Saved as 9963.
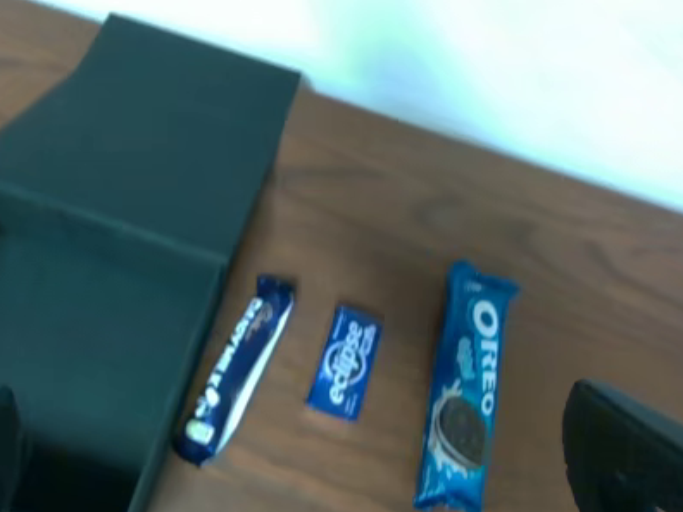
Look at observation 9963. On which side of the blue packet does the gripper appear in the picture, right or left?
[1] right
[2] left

2

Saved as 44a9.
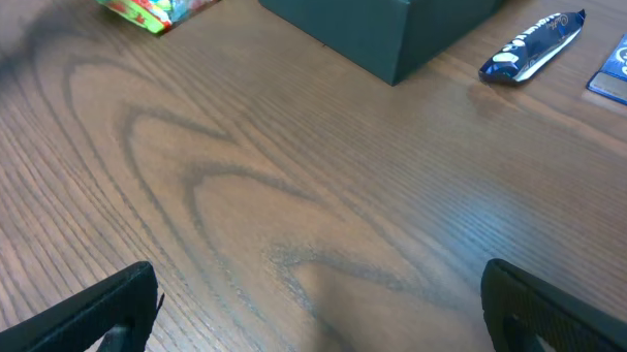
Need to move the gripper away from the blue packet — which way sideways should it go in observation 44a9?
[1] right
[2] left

2

